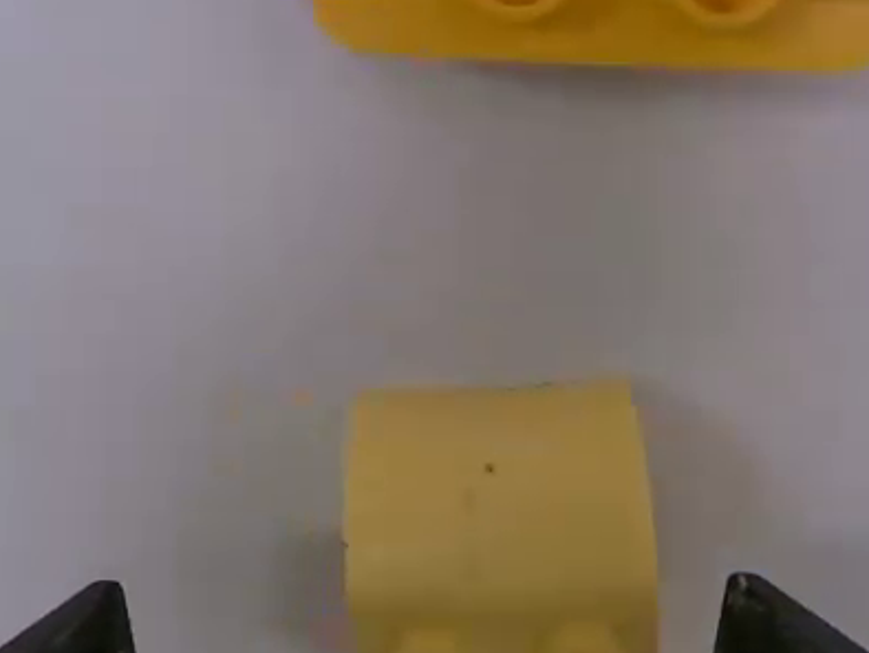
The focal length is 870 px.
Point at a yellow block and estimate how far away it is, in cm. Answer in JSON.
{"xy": [499, 521], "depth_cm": 8.4}
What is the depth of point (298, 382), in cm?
10.3
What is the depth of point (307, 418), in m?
0.10
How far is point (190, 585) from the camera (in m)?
0.11
